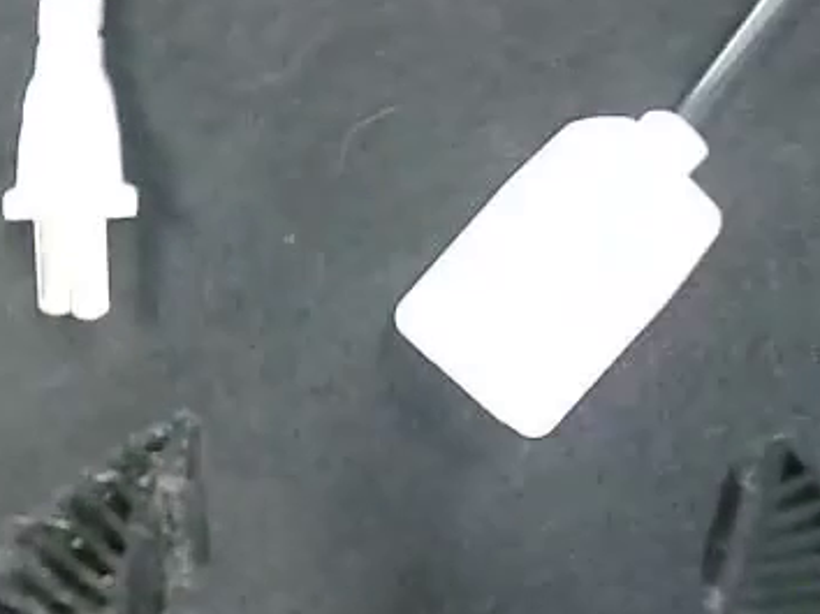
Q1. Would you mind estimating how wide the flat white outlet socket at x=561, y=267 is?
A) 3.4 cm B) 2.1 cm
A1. A

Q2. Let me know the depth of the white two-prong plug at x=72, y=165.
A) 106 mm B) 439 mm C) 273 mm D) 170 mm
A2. D

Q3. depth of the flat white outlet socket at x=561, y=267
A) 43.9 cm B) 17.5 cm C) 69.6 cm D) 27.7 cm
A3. B

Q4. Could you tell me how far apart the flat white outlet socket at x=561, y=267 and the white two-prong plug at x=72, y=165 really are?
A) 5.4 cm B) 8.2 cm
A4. B

